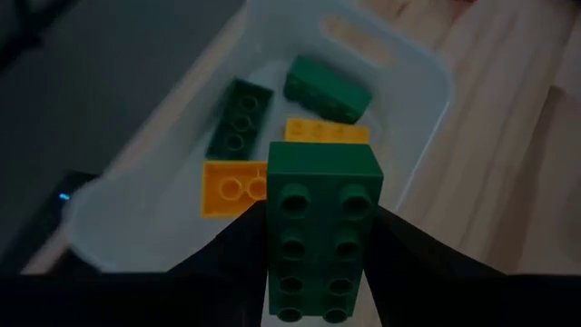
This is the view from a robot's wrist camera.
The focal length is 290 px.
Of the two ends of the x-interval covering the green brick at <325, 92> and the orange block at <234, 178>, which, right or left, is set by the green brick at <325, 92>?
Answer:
Right.
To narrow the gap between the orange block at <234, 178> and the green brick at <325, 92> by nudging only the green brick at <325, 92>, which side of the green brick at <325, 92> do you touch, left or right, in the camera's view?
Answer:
Right.
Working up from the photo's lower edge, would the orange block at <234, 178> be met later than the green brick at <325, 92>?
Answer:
No.
